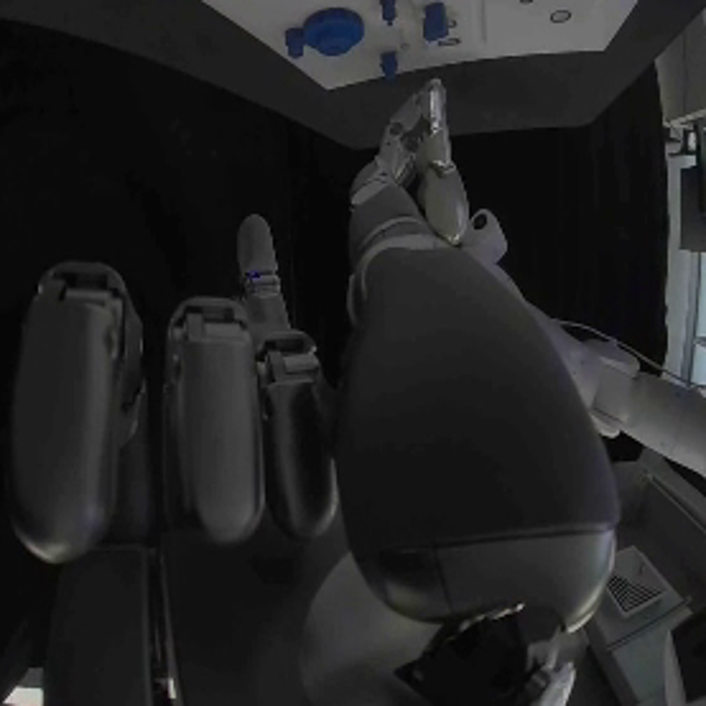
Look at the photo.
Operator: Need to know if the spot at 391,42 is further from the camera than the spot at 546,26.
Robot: Yes.
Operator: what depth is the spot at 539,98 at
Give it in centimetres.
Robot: 47 cm.
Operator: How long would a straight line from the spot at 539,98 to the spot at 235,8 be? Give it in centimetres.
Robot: 50 cm.
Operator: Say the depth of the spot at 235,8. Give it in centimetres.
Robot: 23 cm.
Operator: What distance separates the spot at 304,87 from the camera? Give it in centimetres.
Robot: 43 cm.
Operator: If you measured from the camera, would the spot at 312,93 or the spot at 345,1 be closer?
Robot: The spot at 345,1.
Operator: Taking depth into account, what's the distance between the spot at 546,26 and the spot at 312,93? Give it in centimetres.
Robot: 33 cm.
